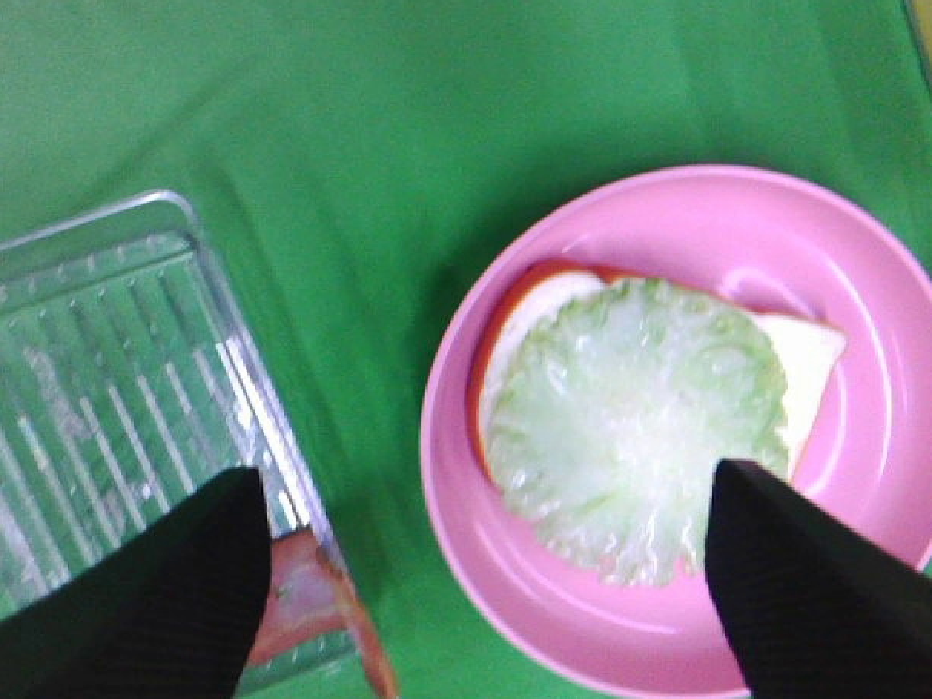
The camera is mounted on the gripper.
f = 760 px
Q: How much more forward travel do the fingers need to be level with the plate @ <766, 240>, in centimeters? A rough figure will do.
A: About 18 centimeters.
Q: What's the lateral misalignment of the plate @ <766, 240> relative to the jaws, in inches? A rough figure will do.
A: Right by 4 inches.
